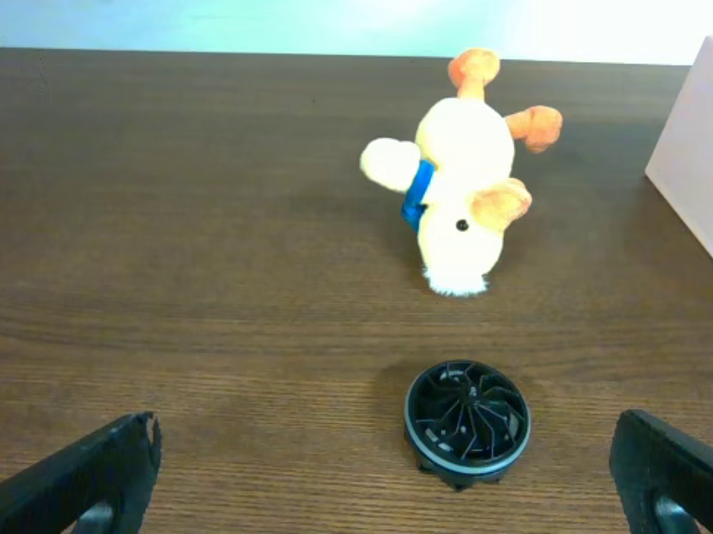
- camera to the duck at (461,187) distance pls
[millimeters] Answer in a sentence.
- The duck at (461,187) is at a depth of 263 mm.
- Is pixel (649,402) or pixel (334,249) the nearer one? Answer in a sentence.
- Looking at pixel (649,402) and pixel (334,249), what sits nearer the lens is pixel (649,402).
- depth of pixel (412,85)
[millimeters] Answer in a sentence.
- The distance between the lens and pixel (412,85) is 486 mm.
- depth of pixel (663,193)
[millimeters] Answer in a sentence.
- Pixel (663,193) lies at roughly 341 mm from the camera.
- What's the extra depth of pixel (327,189) beyond pixel (456,226), in millimeters? Answer in a sentence.
- Behind pixel (456,226), at a greater camera distance, sits pixel (327,189), by 100 mm.
- How much distance lies between pixel (663,193) and the duck at (461,187), point to point, in millimeters? Answer in a sentence.
- The distance separating pixel (663,193) and the duck at (461,187) is roughly 188 mm.
